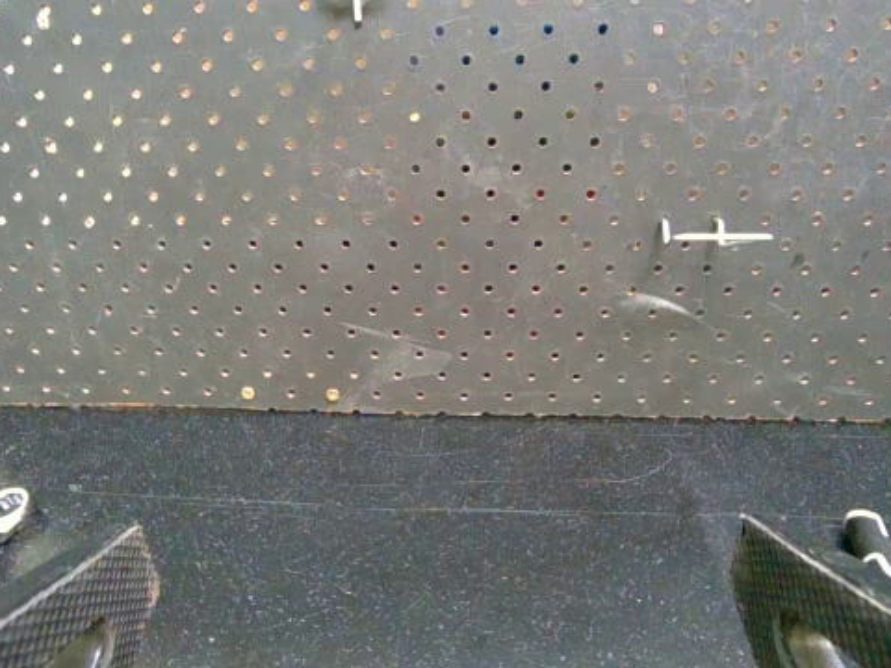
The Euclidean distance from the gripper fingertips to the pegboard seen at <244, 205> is 272mm.
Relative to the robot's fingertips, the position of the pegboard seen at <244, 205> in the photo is higher.
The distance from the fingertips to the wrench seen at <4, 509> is 308mm.
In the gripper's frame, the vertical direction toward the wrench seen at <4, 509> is down.
